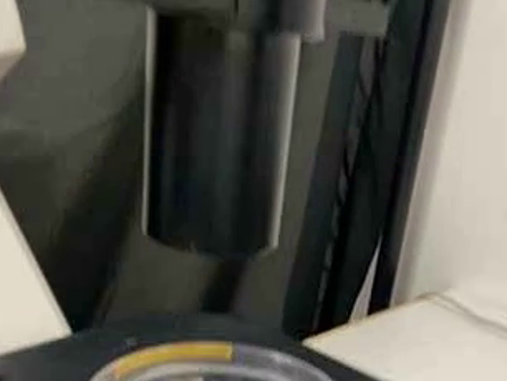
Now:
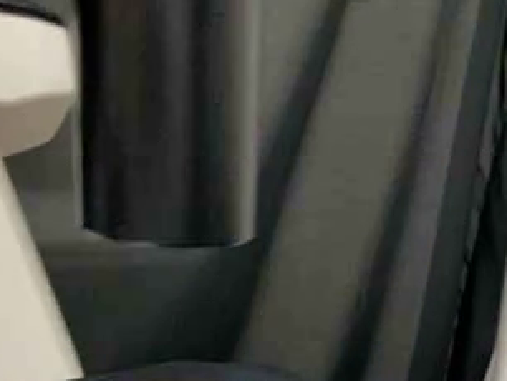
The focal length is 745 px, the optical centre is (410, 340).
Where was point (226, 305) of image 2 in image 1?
[116, 218]
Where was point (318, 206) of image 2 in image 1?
hidden
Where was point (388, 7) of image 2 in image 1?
out of view
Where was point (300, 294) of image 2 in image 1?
hidden
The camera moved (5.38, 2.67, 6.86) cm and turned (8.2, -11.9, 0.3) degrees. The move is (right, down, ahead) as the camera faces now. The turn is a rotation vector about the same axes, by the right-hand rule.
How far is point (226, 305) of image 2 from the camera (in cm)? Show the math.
In image 1: (116, 218)
Lens distortion: small
Corrected for the turn = (116, 218) rotated by (-8.2, 11.9, -0.3) degrees = (286, 331)
Disparity in x = 286 - 226 = 60 px
Pixels from centre = 286 - 410 = -124 px
Depth = (focal length × move right - pixels from centre × move ahead) / disparity = (745 × 5.38 - (-124) × 6.86) / 60 = (4008.1 - (-850.64)) / 60 = 4858.74 / 60 = 81.0 cm
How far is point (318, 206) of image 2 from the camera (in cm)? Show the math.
In image 1: hidden, so can't triangulate
Depth ≈ 83.4 cm
